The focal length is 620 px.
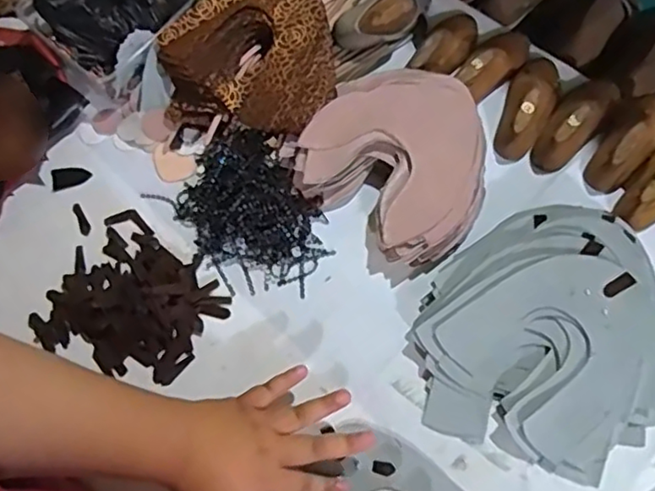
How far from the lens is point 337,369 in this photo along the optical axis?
2.002ft

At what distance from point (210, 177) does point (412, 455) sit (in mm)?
340

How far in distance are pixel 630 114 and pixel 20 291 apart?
0.675m

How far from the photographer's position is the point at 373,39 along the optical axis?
0.735m

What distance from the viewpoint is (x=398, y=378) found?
0.612 meters

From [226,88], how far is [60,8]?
0.205 meters

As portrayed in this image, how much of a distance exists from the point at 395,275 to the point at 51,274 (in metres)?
0.353

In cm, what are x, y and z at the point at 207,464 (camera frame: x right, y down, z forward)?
(-9.6, 17.2, 49.7)

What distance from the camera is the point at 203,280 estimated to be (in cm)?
63.7

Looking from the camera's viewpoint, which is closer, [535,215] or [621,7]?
[535,215]

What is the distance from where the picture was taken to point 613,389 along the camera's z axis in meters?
0.583

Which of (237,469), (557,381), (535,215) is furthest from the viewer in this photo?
(535,215)

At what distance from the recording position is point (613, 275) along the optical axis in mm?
592

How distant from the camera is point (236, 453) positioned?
507 mm

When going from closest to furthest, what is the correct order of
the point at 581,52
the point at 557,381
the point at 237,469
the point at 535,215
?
the point at 237,469 < the point at 557,381 < the point at 535,215 < the point at 581,52

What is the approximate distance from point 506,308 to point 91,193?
0.446 metres

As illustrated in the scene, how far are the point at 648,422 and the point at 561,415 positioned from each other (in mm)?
88

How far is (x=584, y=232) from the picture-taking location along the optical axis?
1.977ft

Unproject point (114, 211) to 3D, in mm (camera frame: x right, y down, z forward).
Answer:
(-233, -37, 660)

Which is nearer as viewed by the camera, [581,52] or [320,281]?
[320,281]

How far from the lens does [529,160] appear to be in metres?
0.716

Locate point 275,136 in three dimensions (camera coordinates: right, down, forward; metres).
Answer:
(-0.056, -0.117, 0.659)

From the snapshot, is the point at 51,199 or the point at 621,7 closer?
the point at 51,199
